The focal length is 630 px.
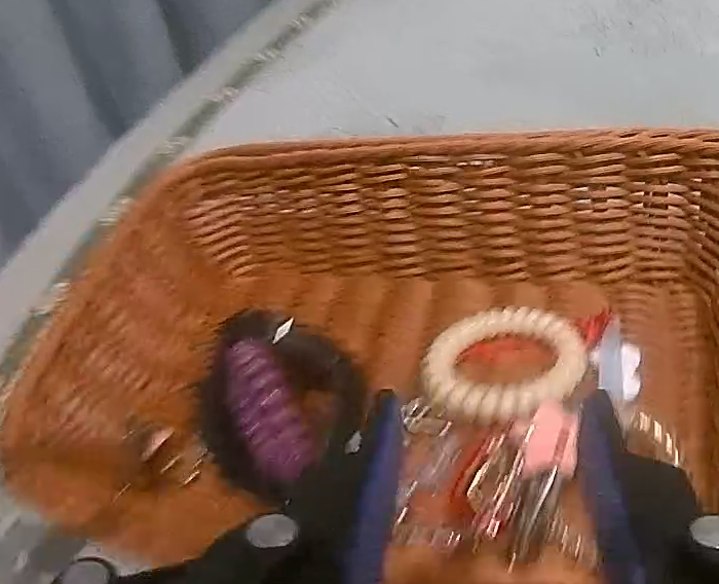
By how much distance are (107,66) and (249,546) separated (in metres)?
0.724

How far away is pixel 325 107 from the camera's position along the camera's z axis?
1.564 feet

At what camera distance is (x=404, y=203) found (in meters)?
0.281

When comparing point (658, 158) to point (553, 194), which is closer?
point (658, 158)

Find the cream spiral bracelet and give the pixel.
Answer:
(505, 375)

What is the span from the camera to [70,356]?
0.257 metres

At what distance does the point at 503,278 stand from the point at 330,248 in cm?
8.7

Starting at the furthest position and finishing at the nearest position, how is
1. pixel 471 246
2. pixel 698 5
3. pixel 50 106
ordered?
pixel 50 106, pixel 698 5, pixel 471 246

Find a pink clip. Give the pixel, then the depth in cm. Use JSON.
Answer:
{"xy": [555, 439], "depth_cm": 18.4}

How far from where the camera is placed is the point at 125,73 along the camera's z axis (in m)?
0.692

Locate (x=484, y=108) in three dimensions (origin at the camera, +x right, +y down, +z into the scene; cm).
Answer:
(8.2, -12.4, 41.1)

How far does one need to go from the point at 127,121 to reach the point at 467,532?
2.229 feet

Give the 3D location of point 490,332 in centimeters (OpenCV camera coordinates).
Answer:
(4.8, 1.5, 23.2)

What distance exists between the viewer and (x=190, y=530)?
0.171 metres

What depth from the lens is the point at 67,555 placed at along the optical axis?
0.249m

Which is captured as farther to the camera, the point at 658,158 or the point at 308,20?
the point at 308,20

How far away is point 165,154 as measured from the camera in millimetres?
499

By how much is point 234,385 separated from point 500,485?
0.093 meters

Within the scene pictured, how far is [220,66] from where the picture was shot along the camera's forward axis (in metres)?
0.643
